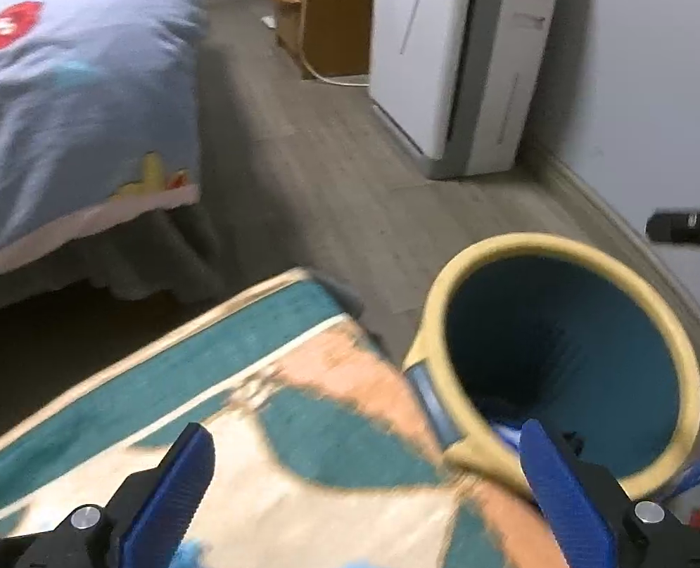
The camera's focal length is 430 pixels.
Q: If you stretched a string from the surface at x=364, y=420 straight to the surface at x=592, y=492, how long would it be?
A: About 23.5 cm, straight-line.
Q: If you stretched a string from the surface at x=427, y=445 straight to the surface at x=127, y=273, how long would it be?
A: About 39.9 cm, straight-line.
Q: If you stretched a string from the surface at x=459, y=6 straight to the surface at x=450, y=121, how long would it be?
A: About 24.2 cm, straight-line.
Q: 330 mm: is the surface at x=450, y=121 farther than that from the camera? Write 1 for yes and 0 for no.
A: 1
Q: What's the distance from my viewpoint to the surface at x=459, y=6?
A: Roughly 62.8 cm from the viewpoint.
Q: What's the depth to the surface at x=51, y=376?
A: I'd say 55.3 cm.
